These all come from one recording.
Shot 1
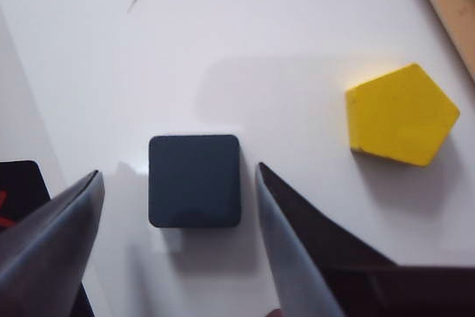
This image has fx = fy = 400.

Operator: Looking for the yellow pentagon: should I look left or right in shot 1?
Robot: right
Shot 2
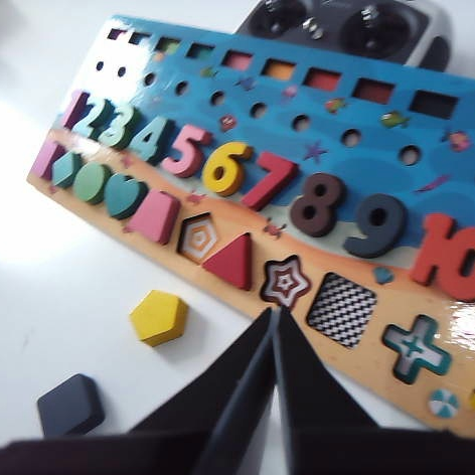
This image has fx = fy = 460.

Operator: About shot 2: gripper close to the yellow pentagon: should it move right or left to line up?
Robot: left
